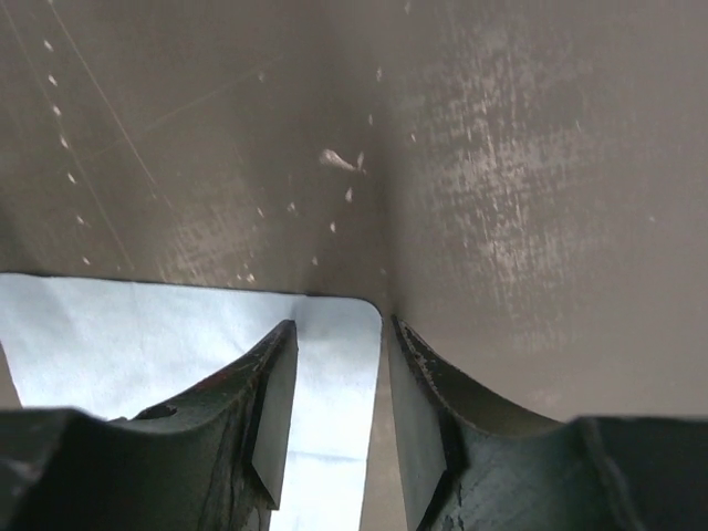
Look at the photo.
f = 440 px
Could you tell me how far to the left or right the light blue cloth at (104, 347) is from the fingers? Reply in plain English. Around 8.9 cm left.
